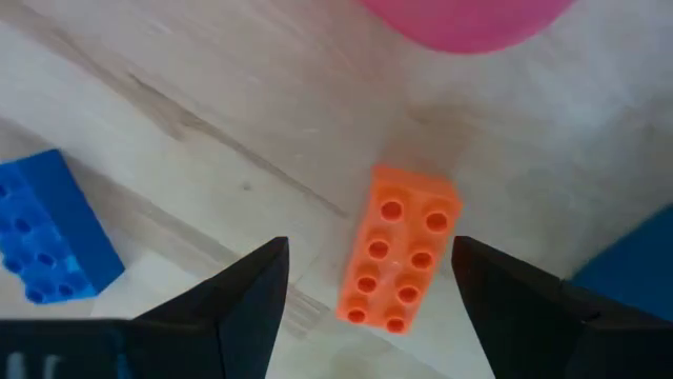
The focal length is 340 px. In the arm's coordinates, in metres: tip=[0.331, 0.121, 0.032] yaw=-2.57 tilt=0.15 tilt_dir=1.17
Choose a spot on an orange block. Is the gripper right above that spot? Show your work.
Orange block: pixel (400, 262)
Going straight down, the gripper lands at: (372, 226)
Error right in the image ≈ 0.011 m
Error up in the image ≈ -0.014 m
Image right, in the arm's axes = (cos(yaw), sin(yaw)) = (cos(-2.57), sin(-2.57)) = (-0.841, -0.541)
Image up, in the arm's axes = (-sin(yaw), cos(yaw)) = (0.541, -0.841)
Move = error right * image right + error up * image up = 0.011 * (-0.841, -0.541) + (-0.014) * (0.541, -0.841) = (-0.017, 0.006) m
Goal = tip + move = (0.331, 0.121) + (-0.017, 0.006) = (0.314, 0.127) m
Distance to move = sqrt((-0.017)^2 + 0.006^2) = 0.018 m
Lined up (within 0.02 m)? 0.018 < 0.02, so yes
